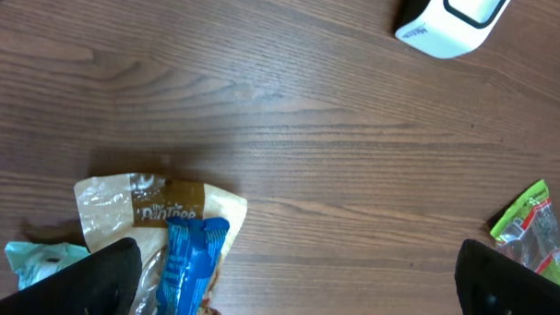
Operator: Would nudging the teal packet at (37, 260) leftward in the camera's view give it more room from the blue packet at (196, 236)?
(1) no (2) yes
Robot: (2)
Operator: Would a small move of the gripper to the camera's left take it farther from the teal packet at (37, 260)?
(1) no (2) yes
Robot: (1)
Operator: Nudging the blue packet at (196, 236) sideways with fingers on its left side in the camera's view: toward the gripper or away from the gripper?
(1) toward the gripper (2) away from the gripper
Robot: (1)
